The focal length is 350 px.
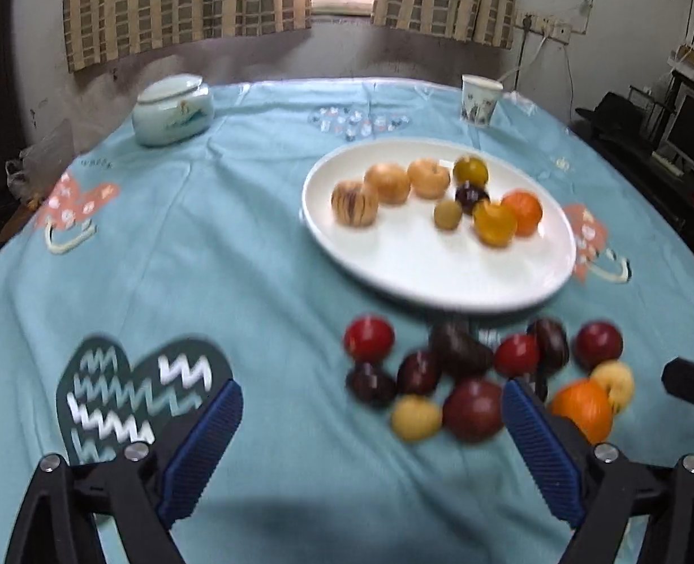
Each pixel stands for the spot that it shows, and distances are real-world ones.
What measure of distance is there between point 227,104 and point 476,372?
1.973 ft

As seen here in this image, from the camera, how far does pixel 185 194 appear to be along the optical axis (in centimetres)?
35.0

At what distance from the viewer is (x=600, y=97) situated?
40.34 inches

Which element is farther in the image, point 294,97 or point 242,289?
point 294,97

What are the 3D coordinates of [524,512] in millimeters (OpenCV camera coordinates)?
(98, 132, 146)

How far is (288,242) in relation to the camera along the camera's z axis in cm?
29.6

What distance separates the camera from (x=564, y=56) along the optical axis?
935 mm

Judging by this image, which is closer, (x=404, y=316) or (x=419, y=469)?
(x=419, y=469)

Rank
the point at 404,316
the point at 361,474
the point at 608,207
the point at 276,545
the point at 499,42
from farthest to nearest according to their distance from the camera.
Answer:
1. the point at 499,42
2. the point at 608,207
3. the point at 404,316
4. the point at 361,474
5. the point at 276,545

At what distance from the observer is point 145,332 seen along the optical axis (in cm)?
22.6

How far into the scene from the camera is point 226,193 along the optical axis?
1.146ft

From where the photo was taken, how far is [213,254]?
0.28 metres

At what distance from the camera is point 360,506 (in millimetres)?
156

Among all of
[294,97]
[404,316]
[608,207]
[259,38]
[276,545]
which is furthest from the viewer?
[259,38]

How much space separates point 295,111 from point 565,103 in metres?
1.20

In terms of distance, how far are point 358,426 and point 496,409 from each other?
78 millimetres

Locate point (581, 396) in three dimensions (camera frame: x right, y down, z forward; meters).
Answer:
(0.135, 0.067, 0.161)

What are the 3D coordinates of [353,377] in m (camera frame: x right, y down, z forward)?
(0.003, 0.054, 0.192)

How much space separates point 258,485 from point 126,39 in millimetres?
1274

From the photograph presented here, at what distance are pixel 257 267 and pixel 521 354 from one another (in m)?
0.21

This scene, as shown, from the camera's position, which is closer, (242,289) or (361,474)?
(361,474)

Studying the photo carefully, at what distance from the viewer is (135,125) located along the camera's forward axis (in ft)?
1.38

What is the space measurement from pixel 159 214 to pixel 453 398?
1.070 ft
